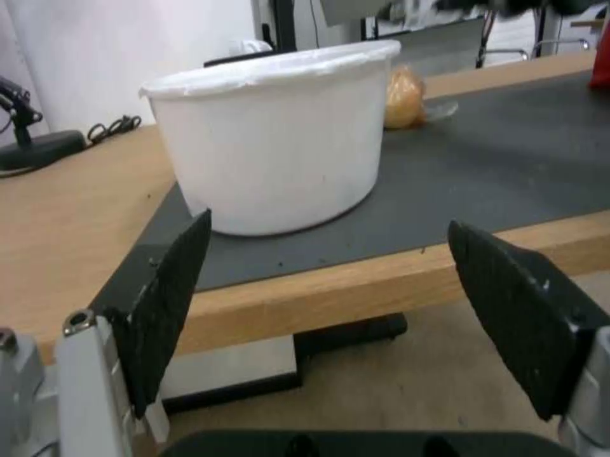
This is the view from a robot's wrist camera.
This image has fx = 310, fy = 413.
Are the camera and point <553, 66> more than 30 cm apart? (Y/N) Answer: Y
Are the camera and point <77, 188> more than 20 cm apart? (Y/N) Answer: Y
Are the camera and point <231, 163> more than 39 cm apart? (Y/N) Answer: N
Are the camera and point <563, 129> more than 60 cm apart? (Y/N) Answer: N
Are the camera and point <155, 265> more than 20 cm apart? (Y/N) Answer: N
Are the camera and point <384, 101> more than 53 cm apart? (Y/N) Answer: N
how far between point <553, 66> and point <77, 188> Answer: 92.9 cm
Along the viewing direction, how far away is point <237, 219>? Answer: 24.3 cm
